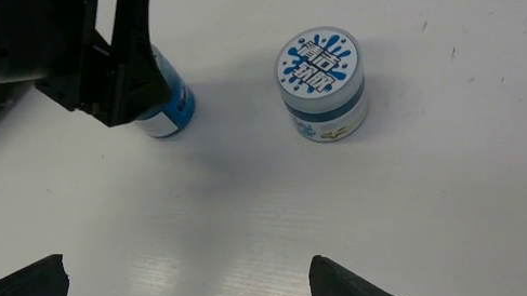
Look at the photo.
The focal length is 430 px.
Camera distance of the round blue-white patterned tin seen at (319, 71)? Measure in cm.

31 cm from the camera.

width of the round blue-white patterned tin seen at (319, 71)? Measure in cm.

Close to 6 cm.

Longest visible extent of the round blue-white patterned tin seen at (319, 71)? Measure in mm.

It comes to about 88 mm.

